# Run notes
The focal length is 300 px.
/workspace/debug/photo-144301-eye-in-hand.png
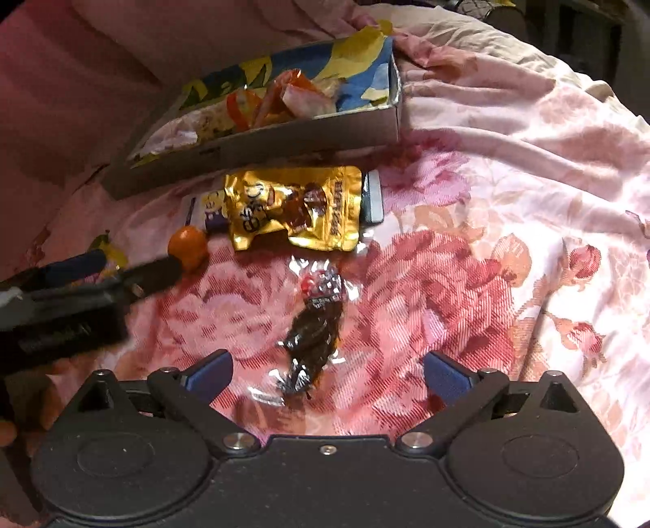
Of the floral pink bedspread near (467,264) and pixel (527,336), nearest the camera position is pixel (527,336).
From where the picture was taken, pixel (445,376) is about four inches away.
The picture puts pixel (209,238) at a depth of nine inches.
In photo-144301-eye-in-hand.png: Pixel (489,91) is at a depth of ten inches.
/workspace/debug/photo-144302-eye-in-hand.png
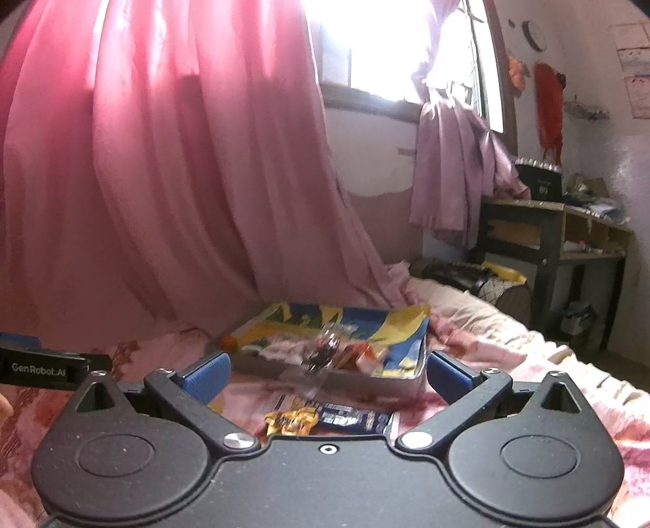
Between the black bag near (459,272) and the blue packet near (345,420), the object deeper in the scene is the black bag.
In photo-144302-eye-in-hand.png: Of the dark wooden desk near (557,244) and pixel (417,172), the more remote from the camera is pixel (417,172).
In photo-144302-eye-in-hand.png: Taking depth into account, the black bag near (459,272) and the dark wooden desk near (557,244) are twelve inches apart.
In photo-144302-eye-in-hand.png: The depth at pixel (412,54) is thirty-three inches.
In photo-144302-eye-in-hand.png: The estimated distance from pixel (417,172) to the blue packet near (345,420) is thirty inches.
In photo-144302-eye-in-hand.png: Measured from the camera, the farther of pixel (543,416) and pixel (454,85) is pixel (454,85).
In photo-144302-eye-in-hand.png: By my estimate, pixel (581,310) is fifty-one inches from the camera.
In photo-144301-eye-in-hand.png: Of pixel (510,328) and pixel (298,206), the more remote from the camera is pixel (298,206).
